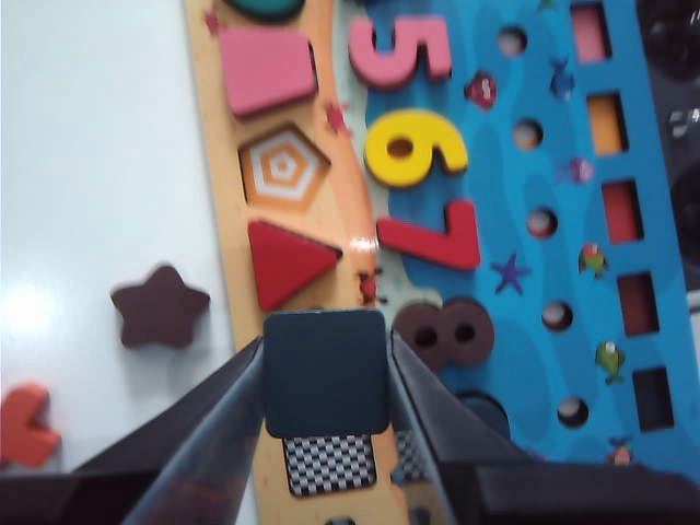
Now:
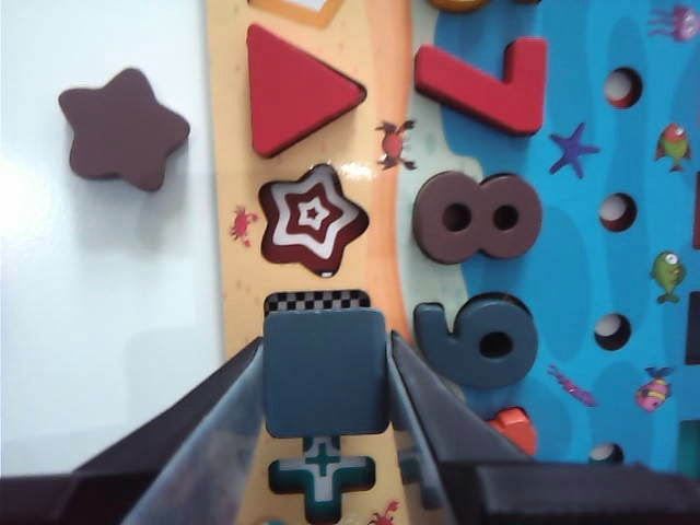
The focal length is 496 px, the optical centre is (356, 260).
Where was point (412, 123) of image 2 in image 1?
[381, 269]
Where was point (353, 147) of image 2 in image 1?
[337, 292]
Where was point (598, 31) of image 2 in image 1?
[513, 182]
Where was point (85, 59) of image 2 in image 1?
[128, 259]
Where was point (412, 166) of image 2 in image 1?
[386, 301]
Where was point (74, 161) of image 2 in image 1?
[125, 338]
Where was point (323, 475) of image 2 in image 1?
out of view
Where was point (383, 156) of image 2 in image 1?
[361, 297]
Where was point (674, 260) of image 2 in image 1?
[613, 348]
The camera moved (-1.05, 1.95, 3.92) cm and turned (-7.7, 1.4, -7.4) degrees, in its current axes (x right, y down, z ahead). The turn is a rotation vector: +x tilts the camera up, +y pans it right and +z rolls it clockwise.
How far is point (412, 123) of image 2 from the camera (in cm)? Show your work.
Match in image 1: (381, 269)
Lens distortion: small
With the camera's turn undone = (381, 269) rotated by (7.7, -1.4, 7.4) degrees = (372, 205)
Shift in y = 205 - 123 = 82 px
Pixels from centre = 205 - 260 = -55 px
Depth = (focal length * move down - pixels from centre * move ahead) / shift = (496 * 1.95 - (-55) * 3.92) / 82 = (967.2 - (-215.6)) / 82 = 1182.8 / 82 = 14.4 cm
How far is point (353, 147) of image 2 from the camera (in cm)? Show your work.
Match in image 1: (337, 292)
Lens distortion: small
With the camera's turn undone = (337, 292) rotated by (7.7, -1.4, 7.4) degrees = (325, 222)
Shift in y = 222 - 147 = 75 px
Pixels from centre = 222 - 260 = -38 px
Depth = (focal length * move down - pixels from centre * move ahead) / shift = (496 * 1.95 - (-38) * 3.92) / 75 = (967.2 - (-148.96)) / 75 = 1116.16 / 75 = 14.9 cm
